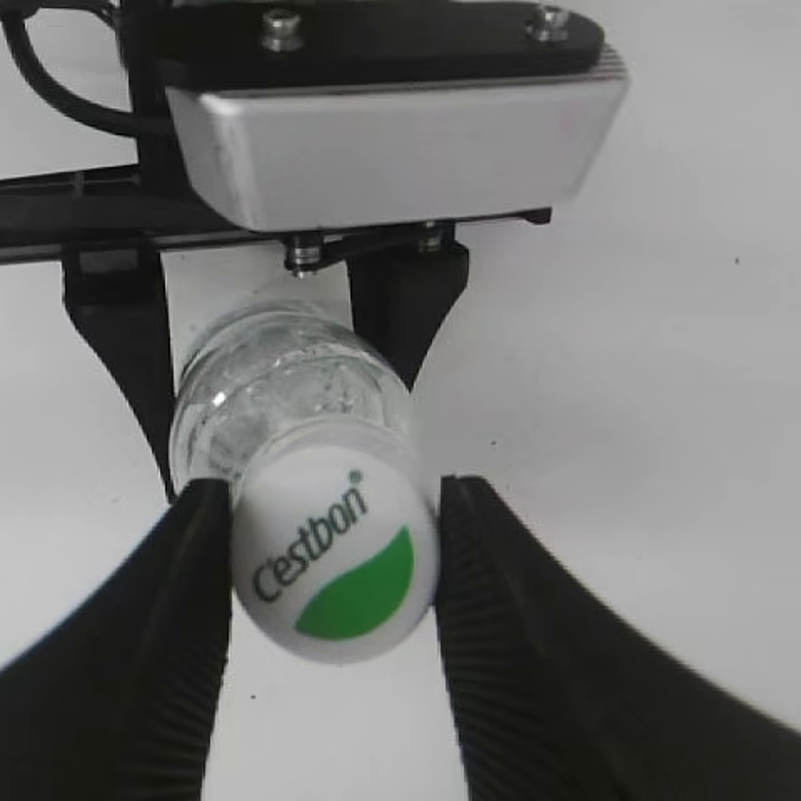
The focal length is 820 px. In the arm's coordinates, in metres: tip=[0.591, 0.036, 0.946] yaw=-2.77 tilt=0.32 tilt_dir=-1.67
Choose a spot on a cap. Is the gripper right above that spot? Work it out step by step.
Cap: at (334, 568)
Going straight down, the gripper lands at: (338, 541)
Error right in the image ≈ -0.001 m
Error up in the image ≈ -0.002 m
Image right, in the arm's axes = (cos(yaw), sin(yaw)) = (cos(-2.77), sin(-2.77)) = (-0.932, -0.363)
Image up, in the arm's axes = (-sin(yaw), cos(yaw)) = (0.363, -0.932)
Move = error right * image right + error up * image up = -0.001 * (-0.932, -0.363) + (-0.002) * (0.363, -0.932) = (0.000, 0.002) m
Target = tip + move = (0.591, 0.036) + (0.000, 0.002) = (0.591, 0.038) m
Distance to move = sqrt(0.000^2 + 0.002^2) = 0.002 m
Lined up (within 0.02 m)? 0.002 < 0.02, so yes
